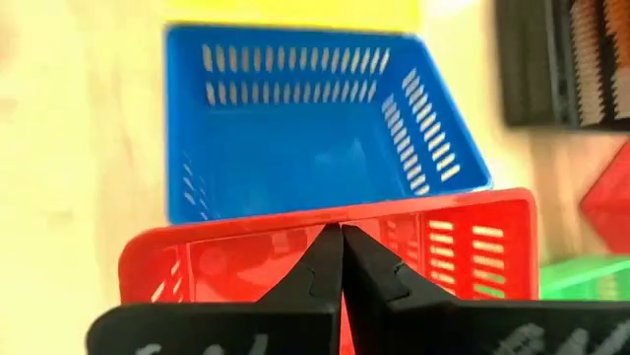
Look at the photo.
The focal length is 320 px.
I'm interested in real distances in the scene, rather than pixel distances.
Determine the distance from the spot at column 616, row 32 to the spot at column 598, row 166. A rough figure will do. Taking depth into account, the spot at column 616, row 32 and the spot at column 598, row 166 are 13 centimetres apart.
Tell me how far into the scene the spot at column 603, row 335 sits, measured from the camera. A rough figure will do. The depth of the spot at column 603, row 335 is 4 centimetres.
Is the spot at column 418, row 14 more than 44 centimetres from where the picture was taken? nope
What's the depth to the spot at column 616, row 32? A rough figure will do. Looking through the camera, the spot at column 616, row 32 is about 28 centimetres away.
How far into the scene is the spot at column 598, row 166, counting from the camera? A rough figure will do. The depth of the spot at column 598, row 166 is 32 centimetres.
